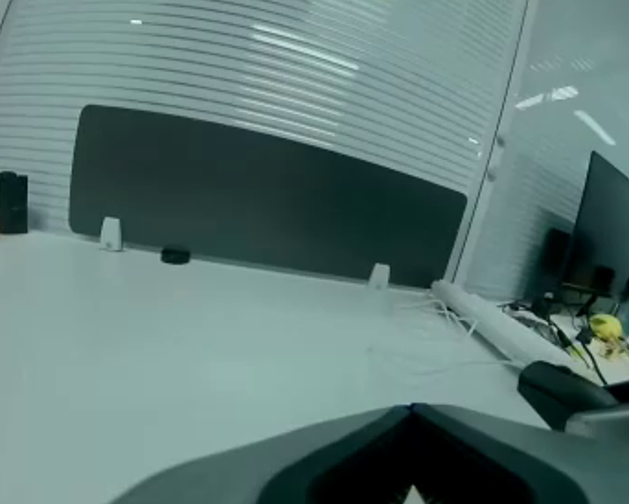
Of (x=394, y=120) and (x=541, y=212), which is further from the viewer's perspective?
(x=541, y=212)

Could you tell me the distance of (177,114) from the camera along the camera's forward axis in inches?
19.12

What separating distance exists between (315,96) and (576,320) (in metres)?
0.916

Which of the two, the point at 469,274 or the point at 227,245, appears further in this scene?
the point at 469,274

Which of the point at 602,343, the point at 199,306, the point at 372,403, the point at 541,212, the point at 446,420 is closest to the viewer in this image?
the point at 446,420

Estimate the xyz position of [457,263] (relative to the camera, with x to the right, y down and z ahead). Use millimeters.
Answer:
(339, 26, 604)

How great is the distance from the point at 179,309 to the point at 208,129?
30.0 centimetres

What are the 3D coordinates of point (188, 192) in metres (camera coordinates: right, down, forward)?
(-0.224, -0.104, 0.494)

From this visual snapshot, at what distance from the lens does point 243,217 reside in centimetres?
51.3

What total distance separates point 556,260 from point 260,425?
2.612 ft

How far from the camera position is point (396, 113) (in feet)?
1.687

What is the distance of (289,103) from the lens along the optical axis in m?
0.498

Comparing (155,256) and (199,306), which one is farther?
(155,256)

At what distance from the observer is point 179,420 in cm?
19.3

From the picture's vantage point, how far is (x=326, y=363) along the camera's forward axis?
29.6 cm

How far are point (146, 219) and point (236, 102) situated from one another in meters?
0.262

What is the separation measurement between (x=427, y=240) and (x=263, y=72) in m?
0.459

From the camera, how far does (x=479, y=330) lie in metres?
0.385

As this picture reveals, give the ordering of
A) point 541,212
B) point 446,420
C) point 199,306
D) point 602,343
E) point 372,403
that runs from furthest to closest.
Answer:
point 541,212, point 602,343, point 199,306, point 372,403, point 446,420

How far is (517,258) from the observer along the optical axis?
62.8 cm

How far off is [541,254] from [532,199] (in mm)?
157

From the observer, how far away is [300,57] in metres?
0.478

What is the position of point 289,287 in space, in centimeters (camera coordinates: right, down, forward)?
(-4.4, 6.2, 49.2)
